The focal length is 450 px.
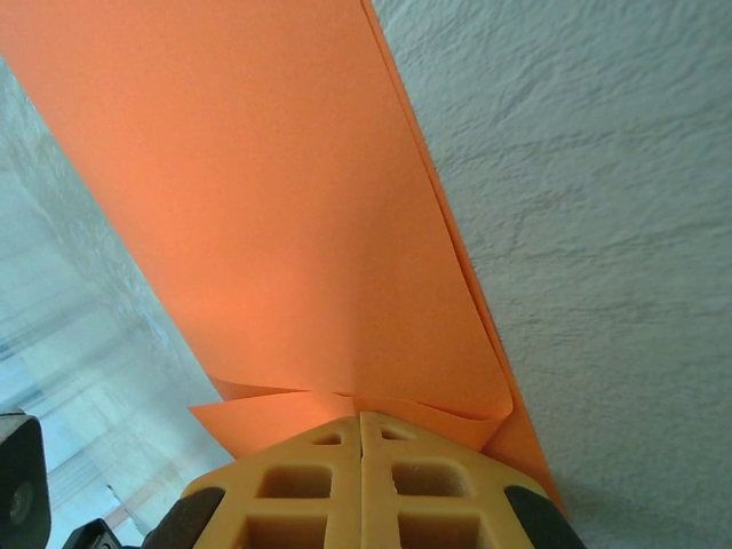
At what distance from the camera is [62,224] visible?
0.523 ft

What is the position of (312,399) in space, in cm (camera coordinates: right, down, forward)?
(-1.1, 2.9, 10.2)

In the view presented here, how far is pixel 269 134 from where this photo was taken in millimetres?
68

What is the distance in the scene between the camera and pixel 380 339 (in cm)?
7.6

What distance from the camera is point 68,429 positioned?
2.011ft

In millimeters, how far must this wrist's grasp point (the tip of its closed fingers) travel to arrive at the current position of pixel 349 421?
10

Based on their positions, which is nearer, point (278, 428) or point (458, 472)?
point (458, 472)

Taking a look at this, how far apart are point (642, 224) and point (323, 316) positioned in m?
0.05

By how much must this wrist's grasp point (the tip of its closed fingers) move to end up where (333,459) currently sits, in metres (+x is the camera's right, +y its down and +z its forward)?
(-0.005, -0.004, -0.022)

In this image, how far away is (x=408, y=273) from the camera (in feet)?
0.21

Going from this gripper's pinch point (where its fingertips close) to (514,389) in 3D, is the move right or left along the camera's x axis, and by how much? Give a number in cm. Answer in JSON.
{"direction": "right", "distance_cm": 2.1}

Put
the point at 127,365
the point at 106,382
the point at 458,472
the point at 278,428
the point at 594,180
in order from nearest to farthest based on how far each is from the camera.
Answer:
1. the point at 594,180
2. the point at 458,472
3. the point at 278,428
4. the point at 127,365
5. the point at 106,382

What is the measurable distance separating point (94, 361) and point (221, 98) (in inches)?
9.13

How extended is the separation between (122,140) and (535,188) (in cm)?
8.9

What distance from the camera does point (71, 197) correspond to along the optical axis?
0.456 feet

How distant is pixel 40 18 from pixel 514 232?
0.346 feet

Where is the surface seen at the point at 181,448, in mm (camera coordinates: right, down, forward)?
(-89, 86, 218)

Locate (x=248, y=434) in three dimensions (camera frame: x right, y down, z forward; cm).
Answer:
(-3.3, 4.7, 13.1)

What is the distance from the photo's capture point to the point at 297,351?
95mm

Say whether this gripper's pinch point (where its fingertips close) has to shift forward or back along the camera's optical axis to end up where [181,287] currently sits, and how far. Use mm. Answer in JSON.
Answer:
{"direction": "forward", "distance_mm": 24}

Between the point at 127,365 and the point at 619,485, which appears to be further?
the point at 127,365

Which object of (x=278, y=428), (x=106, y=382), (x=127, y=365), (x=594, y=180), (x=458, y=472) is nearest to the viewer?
(x=594, y=180)

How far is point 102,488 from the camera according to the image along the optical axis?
0.66 m

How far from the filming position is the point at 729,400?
46 millimetres

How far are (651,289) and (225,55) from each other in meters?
0.06

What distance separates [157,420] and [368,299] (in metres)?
0.19

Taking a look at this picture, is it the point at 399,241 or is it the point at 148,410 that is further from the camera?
the point at 148,410
